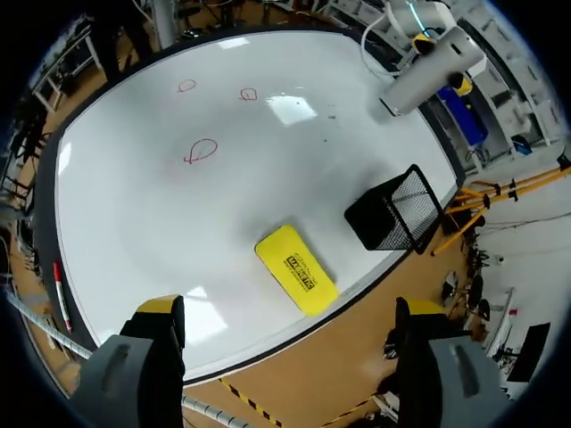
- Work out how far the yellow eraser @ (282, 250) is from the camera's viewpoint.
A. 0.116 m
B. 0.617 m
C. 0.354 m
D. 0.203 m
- D
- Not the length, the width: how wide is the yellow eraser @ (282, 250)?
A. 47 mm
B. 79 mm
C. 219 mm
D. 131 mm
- A
